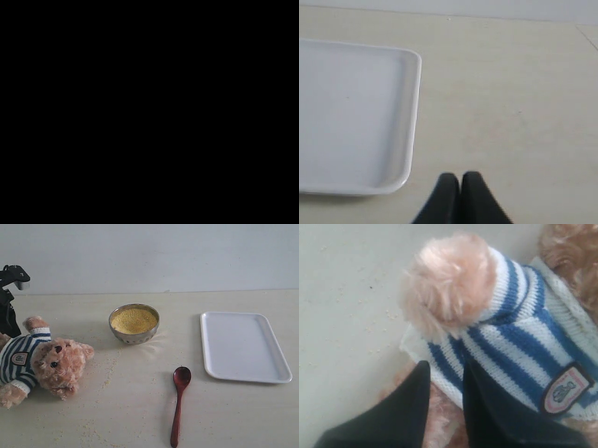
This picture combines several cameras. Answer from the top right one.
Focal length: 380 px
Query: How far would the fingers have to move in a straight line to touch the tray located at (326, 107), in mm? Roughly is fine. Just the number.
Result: 325
